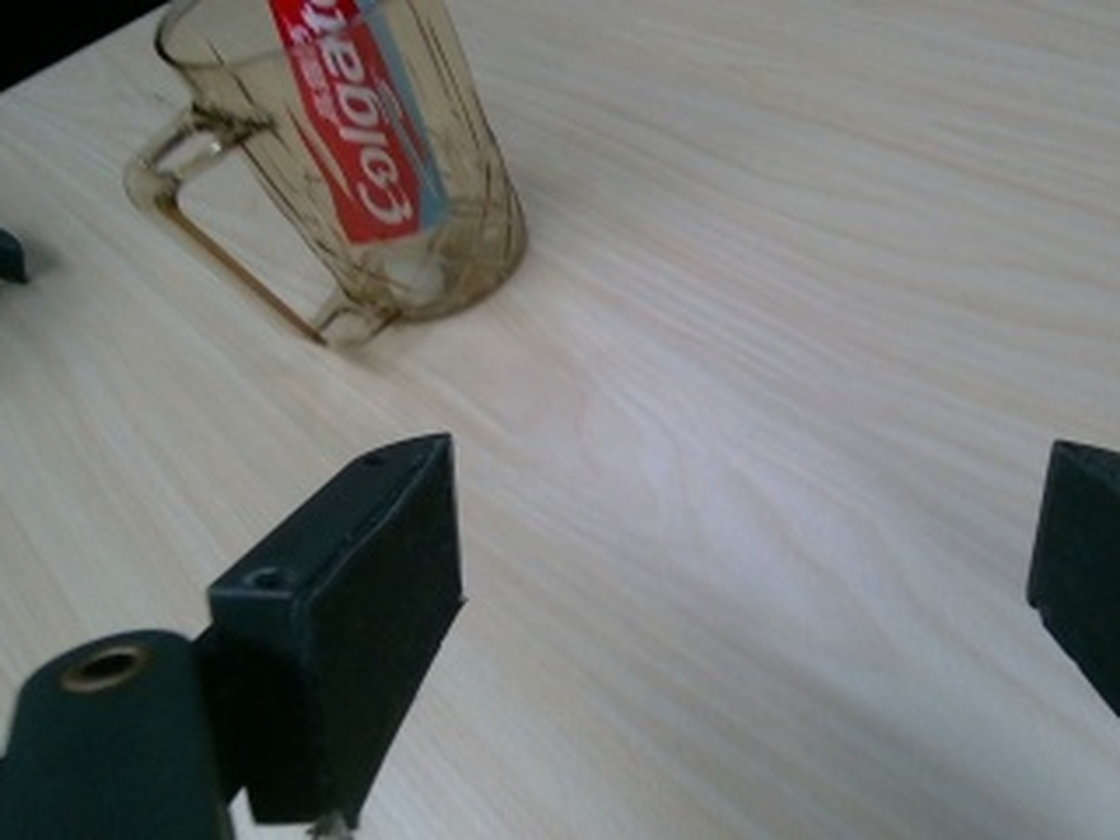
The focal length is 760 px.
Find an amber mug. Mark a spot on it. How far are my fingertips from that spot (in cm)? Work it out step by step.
Where the fingertips would meet: pixel (731, 464), depth ≈ 11.2 cm
Amber mug: pixel (330, 78), depth ≈ 19.7 cm
Ahead = object depth - fingertip depth = 19.7 - 11.2 = 8.5 cm
Right of the fingertips ≈ -9.7 cm
Down from the fingertips ≈ -9.5 cm
Total distance = √(ahead² + right² + down²) = √(8.5² + (-9.7)² + (-9.5)²) = 16.0 cm
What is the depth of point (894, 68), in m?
0.312
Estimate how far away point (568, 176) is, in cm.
30.7
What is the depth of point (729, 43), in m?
0.343
